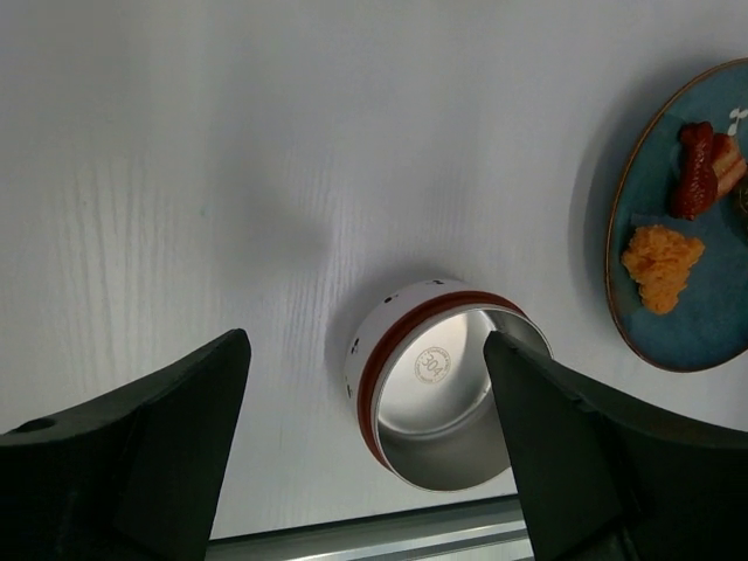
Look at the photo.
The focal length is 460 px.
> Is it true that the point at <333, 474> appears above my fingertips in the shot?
no
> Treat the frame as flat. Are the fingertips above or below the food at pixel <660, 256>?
below
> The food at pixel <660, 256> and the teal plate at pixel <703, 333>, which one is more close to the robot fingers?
the food
